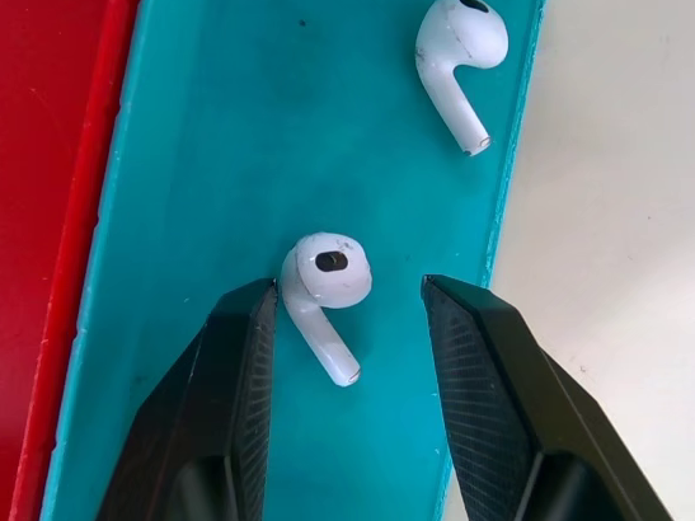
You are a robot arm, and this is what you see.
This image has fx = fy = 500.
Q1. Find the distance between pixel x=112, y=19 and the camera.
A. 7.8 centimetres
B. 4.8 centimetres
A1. A.

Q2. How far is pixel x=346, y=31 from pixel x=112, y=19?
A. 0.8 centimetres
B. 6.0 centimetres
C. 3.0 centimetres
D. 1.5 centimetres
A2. B.

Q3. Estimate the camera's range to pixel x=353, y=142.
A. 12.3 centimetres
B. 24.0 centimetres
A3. A.

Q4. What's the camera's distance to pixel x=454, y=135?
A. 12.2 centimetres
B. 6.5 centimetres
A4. A.

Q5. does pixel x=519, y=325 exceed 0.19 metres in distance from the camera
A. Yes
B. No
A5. B.

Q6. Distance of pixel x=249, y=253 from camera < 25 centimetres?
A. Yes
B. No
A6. A.

